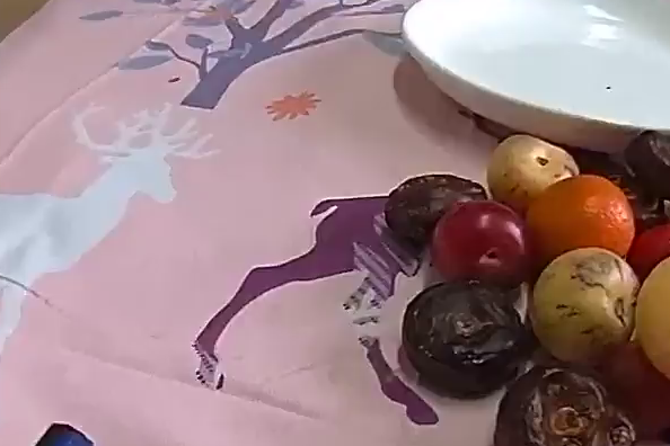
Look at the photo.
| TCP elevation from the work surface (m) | 0.074 |
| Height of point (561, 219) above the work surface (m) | 0.032 |
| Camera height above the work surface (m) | 0.181 |
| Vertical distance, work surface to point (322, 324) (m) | 0.000 |
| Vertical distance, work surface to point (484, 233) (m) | 0.030 |
